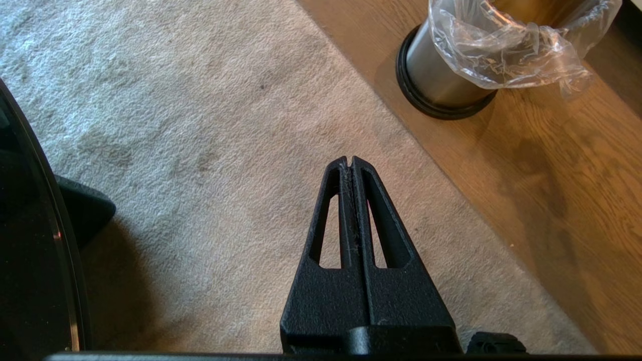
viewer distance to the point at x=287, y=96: 70.7 cm
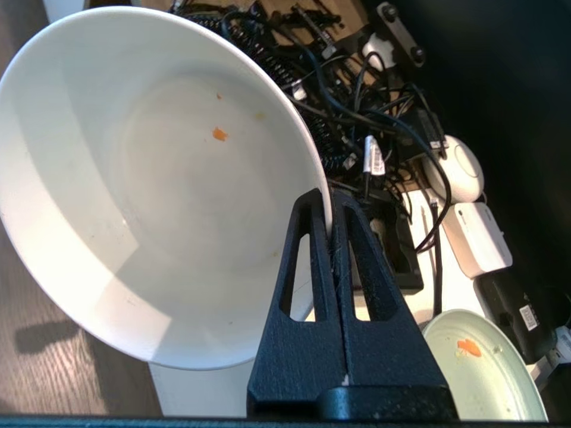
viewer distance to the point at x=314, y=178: 13.6 cm
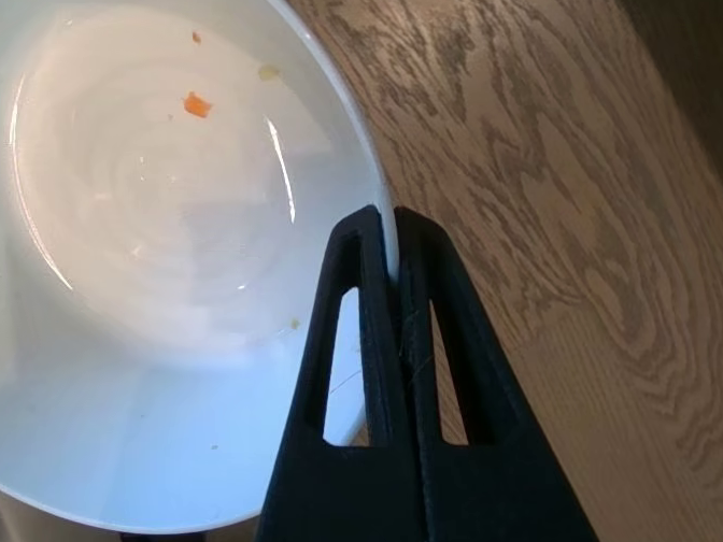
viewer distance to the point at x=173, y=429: 17.8 cm
